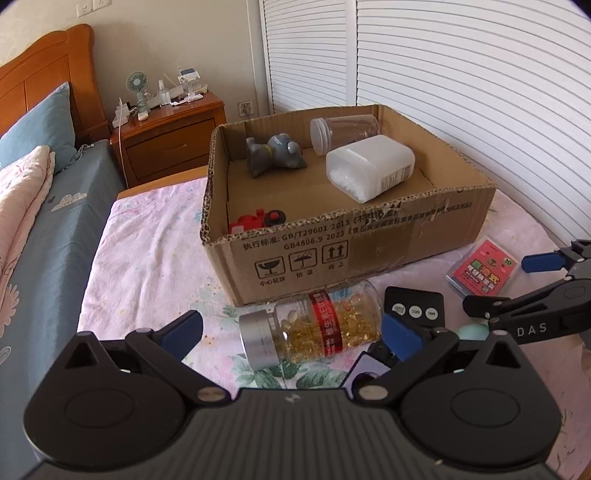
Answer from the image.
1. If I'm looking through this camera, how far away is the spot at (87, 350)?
7.0 cm
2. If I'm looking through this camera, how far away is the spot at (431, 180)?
29.8 cm
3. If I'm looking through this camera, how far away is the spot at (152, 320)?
21.7 cm
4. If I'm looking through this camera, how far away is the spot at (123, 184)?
92.2 cm
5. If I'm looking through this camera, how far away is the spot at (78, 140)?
84.3 cm
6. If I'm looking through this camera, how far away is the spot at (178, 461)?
3.6 cm
